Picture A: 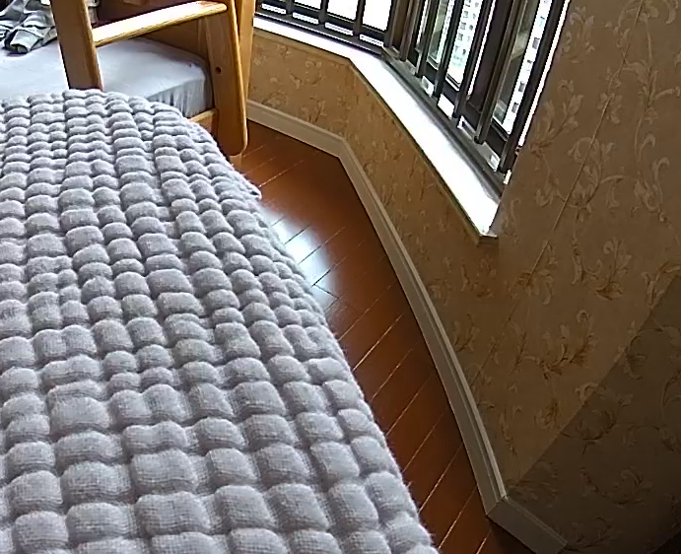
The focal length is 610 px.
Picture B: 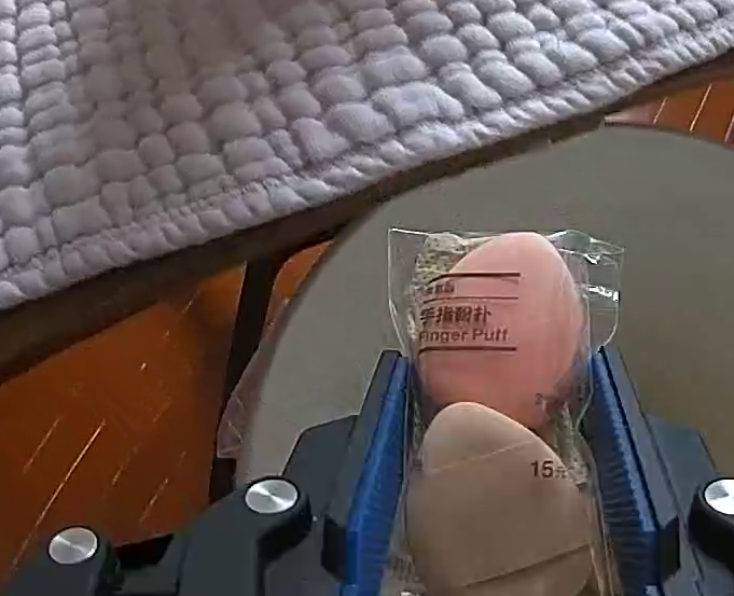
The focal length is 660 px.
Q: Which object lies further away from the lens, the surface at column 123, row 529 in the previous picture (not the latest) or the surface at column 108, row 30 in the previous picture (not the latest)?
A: The surface at column 108, row 30 in the previous picture (not the latest)
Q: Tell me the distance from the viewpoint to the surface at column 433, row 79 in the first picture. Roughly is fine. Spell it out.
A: One hundred sixty-five centimetres
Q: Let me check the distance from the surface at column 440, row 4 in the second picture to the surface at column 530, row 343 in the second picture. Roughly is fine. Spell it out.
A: Ten centimetres
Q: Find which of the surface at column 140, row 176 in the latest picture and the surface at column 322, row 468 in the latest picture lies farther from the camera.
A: The surface at column 140, row 176 in the latest picture
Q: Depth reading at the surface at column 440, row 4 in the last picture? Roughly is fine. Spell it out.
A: Sixteen centimetres
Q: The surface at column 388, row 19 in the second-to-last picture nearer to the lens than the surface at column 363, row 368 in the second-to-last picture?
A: No
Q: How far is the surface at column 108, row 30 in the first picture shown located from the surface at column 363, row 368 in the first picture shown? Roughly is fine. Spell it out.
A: Eighty-two centimetres
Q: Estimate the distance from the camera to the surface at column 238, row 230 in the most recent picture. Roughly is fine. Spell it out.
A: Fourteen centimetres
